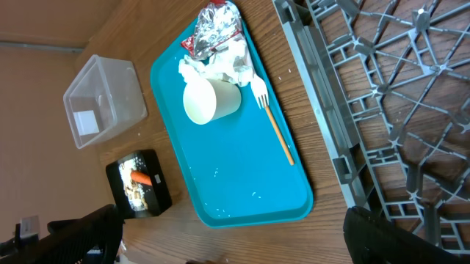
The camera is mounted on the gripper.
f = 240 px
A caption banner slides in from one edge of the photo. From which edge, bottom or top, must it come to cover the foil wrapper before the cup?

Top

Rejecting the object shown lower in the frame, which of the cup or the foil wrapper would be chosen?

The foil wrapper

